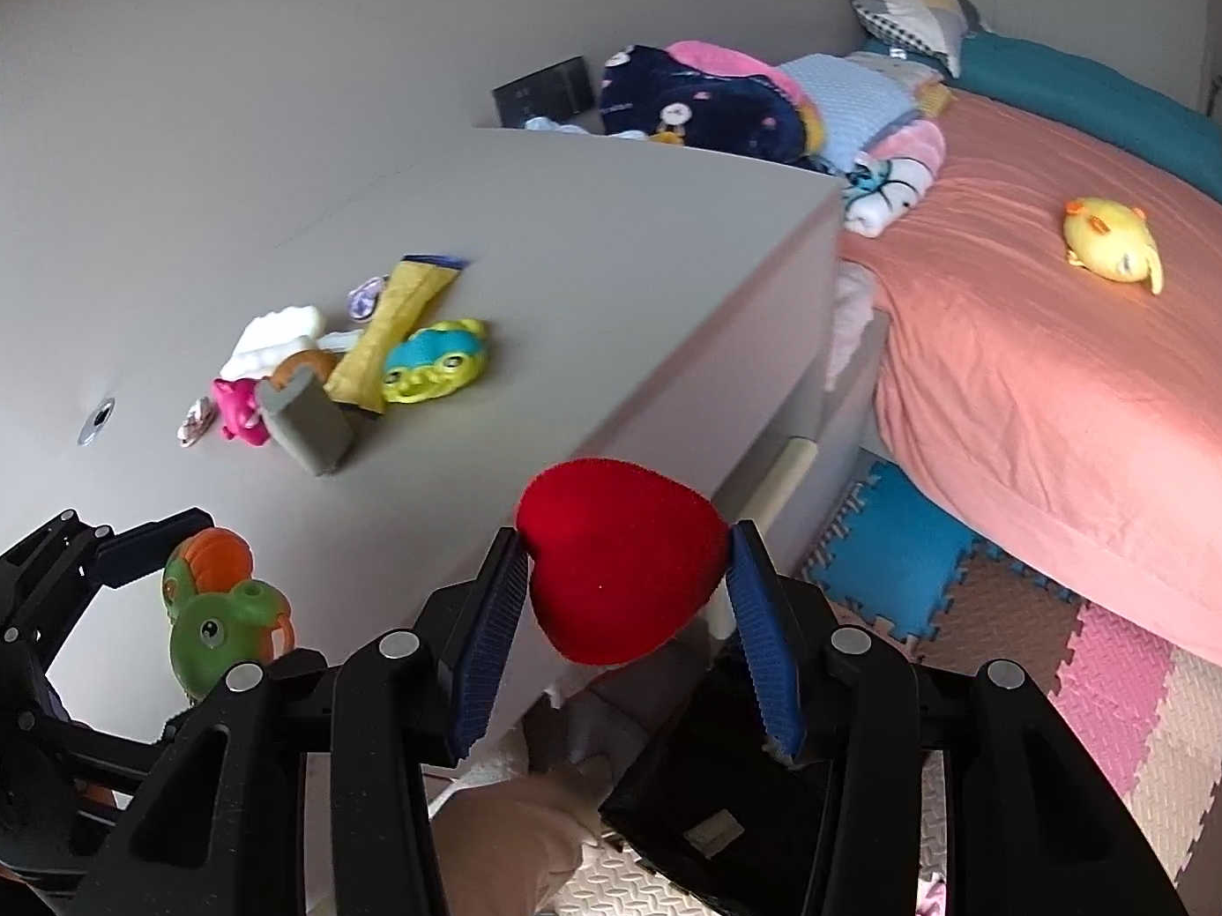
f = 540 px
Find the true width of the red plush heart. (in cm) I'd put it at 4 centimeters.
Quick one: depth of the black bin? (in cm) Its depth is about 64 centimeters.
If I'm looking through this camera, how far away is the red plush heart? (in cm) I'd estimate 11 centimeters.
Not the pixel distance, the real one: how far is the red plush heart at (622, 571) from the black bin at (714, 808)? (in cm) About 79 centimeters, straight-line.
